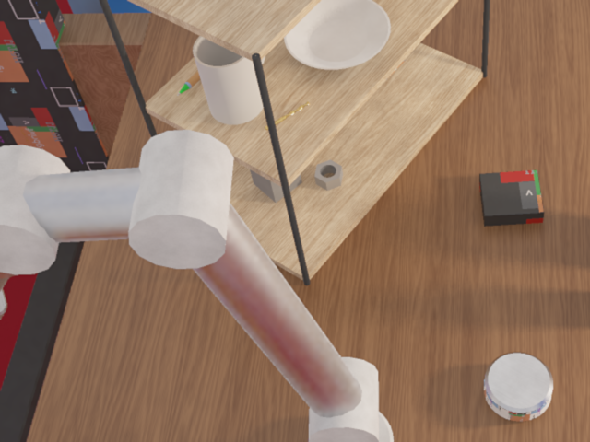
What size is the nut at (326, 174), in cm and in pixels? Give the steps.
Actual span: about 4.1 cm
Endpoints: (315, 172), (341, 177)
Span in the image = sqrt((341 - 315)^2 + (177 - 172)^2) = 26 px
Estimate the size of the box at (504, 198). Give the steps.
Actual span: about 8.5 cm
Endpoints: (481, 200), (541, 196)
Span in the image = sqrt((541 - 481)^2 + (200 - 196)^2) = 60 px
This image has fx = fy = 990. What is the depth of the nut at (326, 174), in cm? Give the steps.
Depth = focal length * actual span / span in the image = 990 * 4.1 / 26 = 156.1 cm
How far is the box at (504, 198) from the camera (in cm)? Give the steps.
Depth = focal length * actual span / span in the image = 990 * 8.5 / 60 = 140.2 cm
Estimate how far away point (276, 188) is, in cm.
146.8
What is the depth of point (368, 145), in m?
1.534
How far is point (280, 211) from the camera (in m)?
1.482
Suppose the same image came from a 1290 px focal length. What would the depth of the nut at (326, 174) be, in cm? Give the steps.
Depth = focal length * actual span / span in the image = 1290 * 4.1 / 26 = 203.4 cm
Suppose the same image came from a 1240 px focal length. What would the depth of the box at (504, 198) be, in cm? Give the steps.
Depth = focal length * actual span / span in the image = 1240 * 8.5 / 60 = 175.7 cm
